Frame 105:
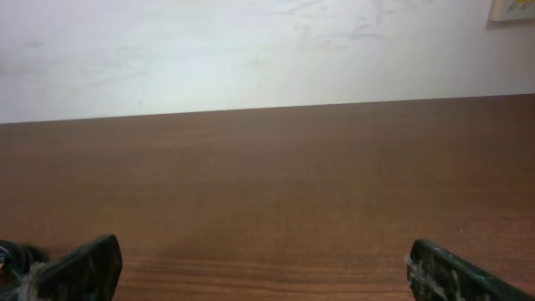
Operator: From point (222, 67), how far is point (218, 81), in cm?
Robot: It's about 3.2 centimeters.
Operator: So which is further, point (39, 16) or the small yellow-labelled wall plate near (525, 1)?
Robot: Point (39, 16) is the farther one.
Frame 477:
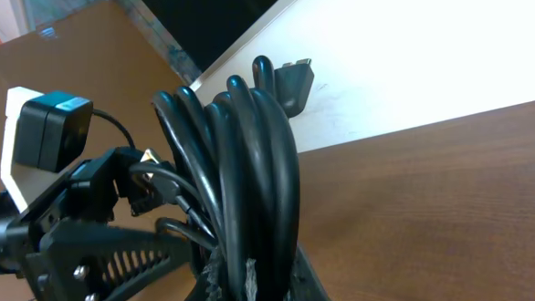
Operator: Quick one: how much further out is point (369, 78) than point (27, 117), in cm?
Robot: Roughly 45.9 centimeters farther from the camera.
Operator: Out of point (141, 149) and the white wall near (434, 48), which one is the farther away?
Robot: My answer is point (141, 149).
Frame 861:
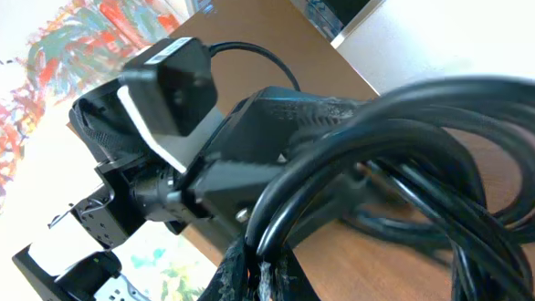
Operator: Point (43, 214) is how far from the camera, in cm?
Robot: The camera is 272.4 centimeters from point (43, 214).
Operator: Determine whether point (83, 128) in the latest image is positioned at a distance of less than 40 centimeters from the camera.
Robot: yes
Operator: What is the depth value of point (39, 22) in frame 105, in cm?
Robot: About 57.9 centimeters.
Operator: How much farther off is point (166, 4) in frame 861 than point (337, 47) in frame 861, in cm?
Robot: Depth difference is 173.3 centimeters.
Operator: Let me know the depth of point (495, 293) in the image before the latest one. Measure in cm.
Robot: I'd estimate 30.9 centimeters.
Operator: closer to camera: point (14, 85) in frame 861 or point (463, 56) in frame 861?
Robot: Looks like point (463, 56) in frame 861.
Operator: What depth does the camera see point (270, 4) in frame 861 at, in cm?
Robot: The camera is 104.3 centimeters from point (270, 4) in frame 861.
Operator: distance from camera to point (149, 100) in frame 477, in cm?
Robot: Depth: 101.8 centimeters.
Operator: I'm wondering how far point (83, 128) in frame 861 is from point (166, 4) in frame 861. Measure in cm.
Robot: Somewhere around 302.2 centimeters.
